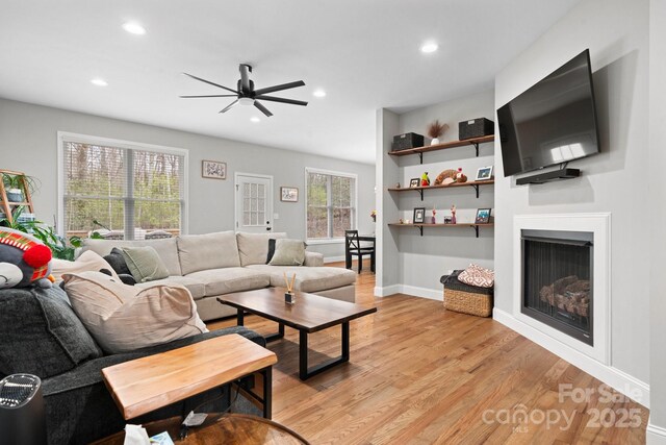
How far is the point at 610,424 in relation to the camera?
1863 mm

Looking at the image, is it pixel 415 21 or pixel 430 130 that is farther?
pixel 430 130

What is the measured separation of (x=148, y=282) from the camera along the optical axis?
354cm

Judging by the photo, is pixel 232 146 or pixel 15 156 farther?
pixel 232 146

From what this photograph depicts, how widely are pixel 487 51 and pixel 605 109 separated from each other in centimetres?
131

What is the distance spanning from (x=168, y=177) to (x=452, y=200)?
4.66 m

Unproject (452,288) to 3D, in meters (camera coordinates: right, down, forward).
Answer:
(1.42, 0.78, 4.12)

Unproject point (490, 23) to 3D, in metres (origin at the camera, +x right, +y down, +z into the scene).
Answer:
(1.28, -1.61, 2.81)

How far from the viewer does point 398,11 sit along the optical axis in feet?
8.68

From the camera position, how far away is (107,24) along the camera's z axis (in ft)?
9.13

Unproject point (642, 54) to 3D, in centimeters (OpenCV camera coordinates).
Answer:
(185, -100, 207)

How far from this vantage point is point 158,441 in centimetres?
85

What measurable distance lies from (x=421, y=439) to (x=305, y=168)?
690 cm

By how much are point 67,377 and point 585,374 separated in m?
2.99

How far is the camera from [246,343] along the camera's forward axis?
1.27 metres

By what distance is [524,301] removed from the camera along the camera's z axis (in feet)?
10.8

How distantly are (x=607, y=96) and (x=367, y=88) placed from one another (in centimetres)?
245

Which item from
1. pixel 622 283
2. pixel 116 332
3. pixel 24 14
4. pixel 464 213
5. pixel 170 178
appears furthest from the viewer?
pixel 170 178

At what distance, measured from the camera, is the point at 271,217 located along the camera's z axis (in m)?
7.49

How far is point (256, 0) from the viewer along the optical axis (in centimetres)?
250

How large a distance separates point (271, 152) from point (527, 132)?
5441mm

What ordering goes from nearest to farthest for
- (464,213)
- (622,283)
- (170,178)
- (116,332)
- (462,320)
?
1. (116,332)
2. (622,283)
3. (462,320)
4. (464,213)
5. (170,178)

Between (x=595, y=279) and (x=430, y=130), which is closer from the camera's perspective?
(x=595, y=279)
